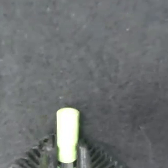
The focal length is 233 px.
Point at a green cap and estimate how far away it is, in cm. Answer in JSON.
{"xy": [67, 133], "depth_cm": 11.1}
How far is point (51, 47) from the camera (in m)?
0.098
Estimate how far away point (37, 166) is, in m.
0.099
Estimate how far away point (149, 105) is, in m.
0.110
